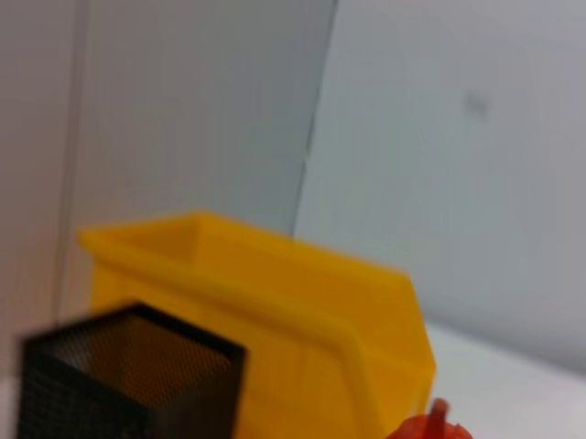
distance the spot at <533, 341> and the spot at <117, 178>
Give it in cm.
45.4 centimeters or so.
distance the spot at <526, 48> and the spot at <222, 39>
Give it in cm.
34.5 centimeters or so.
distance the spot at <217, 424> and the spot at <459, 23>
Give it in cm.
56.0 centimeters or so.
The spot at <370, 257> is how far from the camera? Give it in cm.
The depth is 73.2 centimeters.
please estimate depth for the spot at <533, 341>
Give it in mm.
About 598 millimeters from the camera.
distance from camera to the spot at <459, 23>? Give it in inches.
Depth: 25.6 inches.
